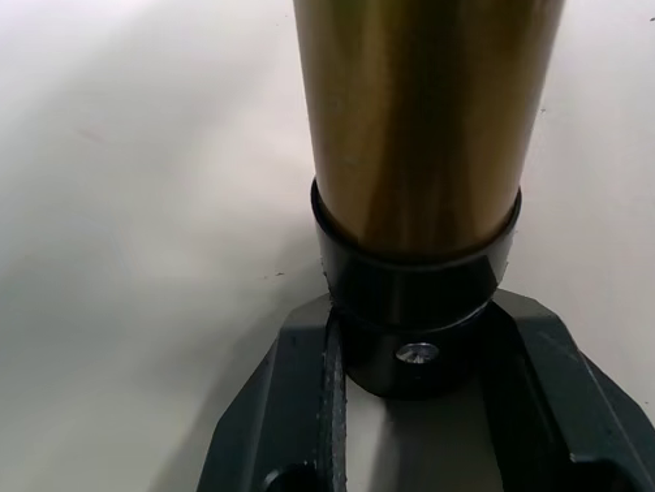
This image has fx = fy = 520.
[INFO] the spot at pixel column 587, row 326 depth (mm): 101
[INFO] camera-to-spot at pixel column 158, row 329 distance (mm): 108
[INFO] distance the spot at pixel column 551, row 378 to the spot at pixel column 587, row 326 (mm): 45
